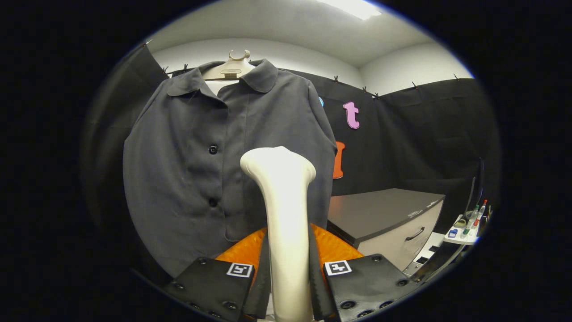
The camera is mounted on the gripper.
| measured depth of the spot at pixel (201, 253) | 177 millimetres. |
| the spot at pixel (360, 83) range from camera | 2116 millimetres. |
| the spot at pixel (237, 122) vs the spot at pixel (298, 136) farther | The spot at pixel (298, 136). |
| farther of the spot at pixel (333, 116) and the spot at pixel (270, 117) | The spot at pixel (333, 116). |
